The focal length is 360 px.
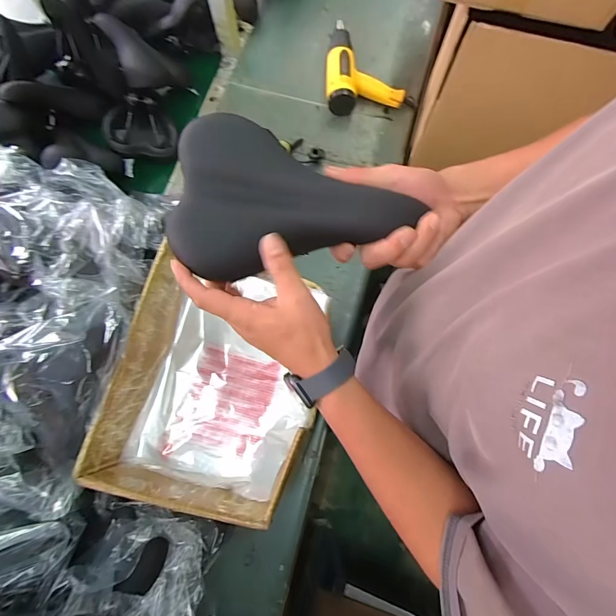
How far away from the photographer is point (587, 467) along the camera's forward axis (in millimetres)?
163

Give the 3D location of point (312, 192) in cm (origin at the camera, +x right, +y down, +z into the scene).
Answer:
(0.5, -11.0, 33.9)

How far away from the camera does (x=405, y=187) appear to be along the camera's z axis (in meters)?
0.36

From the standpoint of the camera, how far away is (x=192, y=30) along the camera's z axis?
883mm

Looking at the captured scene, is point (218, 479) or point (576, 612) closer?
point (576, 612)

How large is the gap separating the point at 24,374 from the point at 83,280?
0.17 meters

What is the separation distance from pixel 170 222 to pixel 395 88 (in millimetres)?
829

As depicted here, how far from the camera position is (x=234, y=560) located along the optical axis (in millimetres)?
649

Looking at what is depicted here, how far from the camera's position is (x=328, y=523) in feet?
4.14

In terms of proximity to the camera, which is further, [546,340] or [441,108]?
[441,108]

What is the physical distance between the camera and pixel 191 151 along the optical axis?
1.081ft

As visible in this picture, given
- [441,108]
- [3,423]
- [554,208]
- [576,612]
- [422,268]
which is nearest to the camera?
[576,612]

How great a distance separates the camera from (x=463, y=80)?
64.2cm

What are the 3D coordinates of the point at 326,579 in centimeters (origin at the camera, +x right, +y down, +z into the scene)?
(5.7, 85.7, 112.4)

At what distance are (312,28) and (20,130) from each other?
76.9 cm

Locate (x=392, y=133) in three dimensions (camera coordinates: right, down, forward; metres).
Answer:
(0.211, -0.440, 0.895)

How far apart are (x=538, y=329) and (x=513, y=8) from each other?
617 mm

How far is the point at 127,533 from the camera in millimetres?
540

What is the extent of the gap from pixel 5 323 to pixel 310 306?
17.76 inches

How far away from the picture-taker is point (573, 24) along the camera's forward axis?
55.8 cm

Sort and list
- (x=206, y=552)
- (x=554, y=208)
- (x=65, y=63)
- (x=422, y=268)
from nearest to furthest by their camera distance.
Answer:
(x=554, y=208)
(x=422, y=268)
(x=206, y=552)
(x=65, y=63)

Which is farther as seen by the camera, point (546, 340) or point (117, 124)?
point (117, 124)

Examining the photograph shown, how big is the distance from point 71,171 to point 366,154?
0.65m
